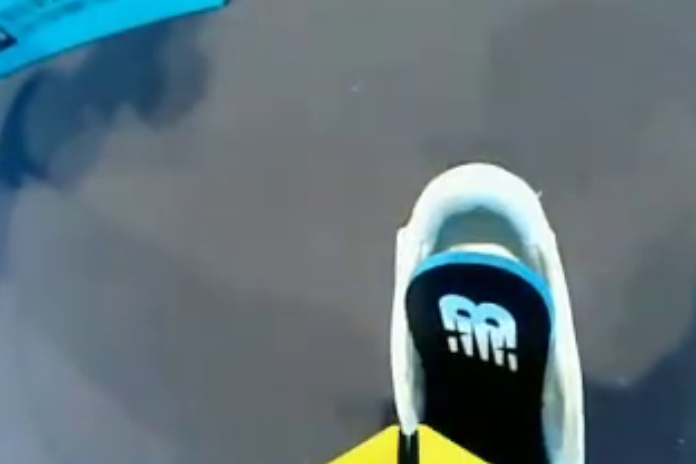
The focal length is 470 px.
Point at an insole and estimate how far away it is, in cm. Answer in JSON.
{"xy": [476, 308], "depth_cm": 15.2}
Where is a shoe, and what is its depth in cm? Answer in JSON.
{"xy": [485, 364], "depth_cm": 16.0}
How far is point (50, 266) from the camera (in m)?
0.310
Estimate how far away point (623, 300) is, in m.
0.264
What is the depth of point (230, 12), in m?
0.323
